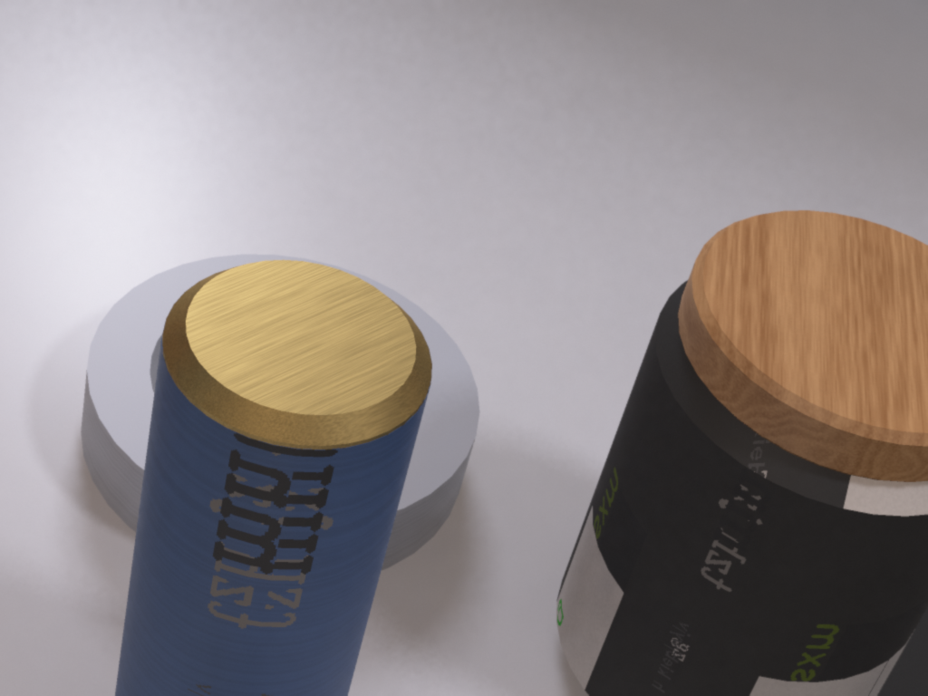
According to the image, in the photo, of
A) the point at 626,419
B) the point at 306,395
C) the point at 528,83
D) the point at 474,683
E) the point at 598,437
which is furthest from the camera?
the point at 528,83

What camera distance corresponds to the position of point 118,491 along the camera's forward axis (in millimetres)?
476

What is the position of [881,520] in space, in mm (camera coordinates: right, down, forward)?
(91, 38, 391)

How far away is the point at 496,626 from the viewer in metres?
0.480

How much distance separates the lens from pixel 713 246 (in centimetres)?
41.7

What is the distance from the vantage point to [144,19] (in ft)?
2.183

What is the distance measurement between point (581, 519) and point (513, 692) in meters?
0.069

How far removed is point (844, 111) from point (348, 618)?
418 millimetres

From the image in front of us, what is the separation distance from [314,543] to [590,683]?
13.4 centimetres

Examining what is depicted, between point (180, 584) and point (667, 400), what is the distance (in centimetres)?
11.9

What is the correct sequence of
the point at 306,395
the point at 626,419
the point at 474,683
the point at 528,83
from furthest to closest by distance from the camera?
the point at 528,83, the point at 474,683, the point at 626,419, the point at 306,395

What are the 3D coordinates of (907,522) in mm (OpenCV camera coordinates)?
(97, 38, 393)

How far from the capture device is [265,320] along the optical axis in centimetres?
34.8

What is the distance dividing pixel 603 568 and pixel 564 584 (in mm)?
34

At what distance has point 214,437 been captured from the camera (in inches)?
13.14

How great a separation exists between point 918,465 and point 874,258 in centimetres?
6.2

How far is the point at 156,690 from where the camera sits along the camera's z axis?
38.7cm

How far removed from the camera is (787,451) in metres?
0.390

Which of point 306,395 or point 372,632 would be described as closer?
point 306,395

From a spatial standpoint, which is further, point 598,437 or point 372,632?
point 598,437

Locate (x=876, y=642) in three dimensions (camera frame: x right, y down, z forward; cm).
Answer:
(9.8, 7.0, 42.5)

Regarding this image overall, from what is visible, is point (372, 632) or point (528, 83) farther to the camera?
point (528, 83)

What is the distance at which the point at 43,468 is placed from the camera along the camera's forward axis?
1.601 ft
